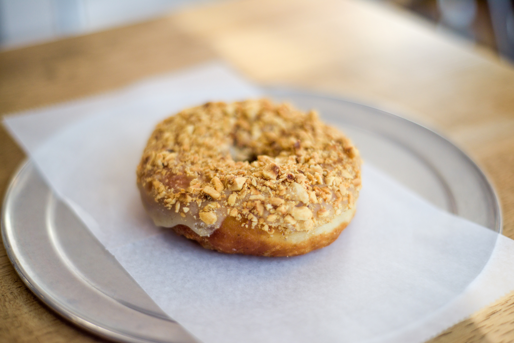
**Question:** What size is the donut at (250,177) along its longest edge, in meters? A rough figure will do. Digits only.
**Answer:** 0.09

**Question:** How far does the camera sit from the donut at (250,177), in meters? A rough figure will do. Digits only.
**Answer:** 0.27

